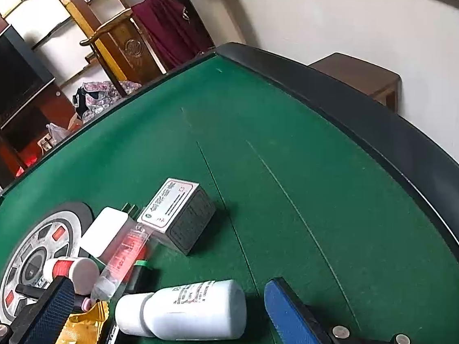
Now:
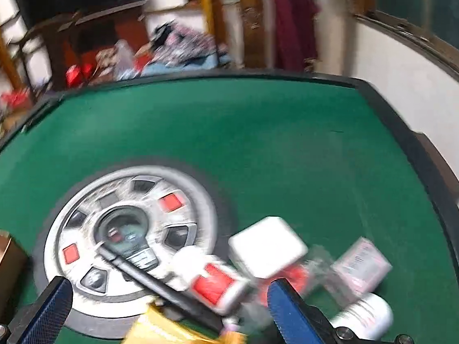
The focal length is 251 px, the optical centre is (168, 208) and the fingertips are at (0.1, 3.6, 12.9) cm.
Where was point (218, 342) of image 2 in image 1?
[87, 313]
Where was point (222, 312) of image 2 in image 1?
[83, 293]
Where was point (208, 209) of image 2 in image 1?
[77, 226]
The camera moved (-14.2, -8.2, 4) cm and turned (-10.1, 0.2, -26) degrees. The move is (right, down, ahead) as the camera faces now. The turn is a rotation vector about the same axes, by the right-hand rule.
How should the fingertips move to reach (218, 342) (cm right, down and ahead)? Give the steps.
Match in image 1: (87, 313)
Lens distortion: too large to triangulate
Depth by eye ≈ 15.1 cm
Right of the camera ≈ 3.4 cm
Down from the camera ≈ 9.1 cm
Offset = (right, down, depth) - fingertips = (3.4, 9.1, 15.1) - (0.1, 3.6, 12.9) = (3.3, 5.5, 2.2) cm
Is that point where the fingertips would close? no
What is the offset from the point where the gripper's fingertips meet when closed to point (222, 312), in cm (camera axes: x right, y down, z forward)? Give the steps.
Match in image 1: (83, 293)
Lens distortion: too large to triangulate
Depth by eye ≈ 17.0 cm
Right of the camera ≈ 4.0 cm
Down from the camera ≈ 7.6 cm
Offset = (right, down, depth) - fingertips = (4.0, 7.6, 17.0) - (0.1, 3.6, 12.9) = (3.9, 4.0, 4.1) cm
Is that point where the fingertips would close? no
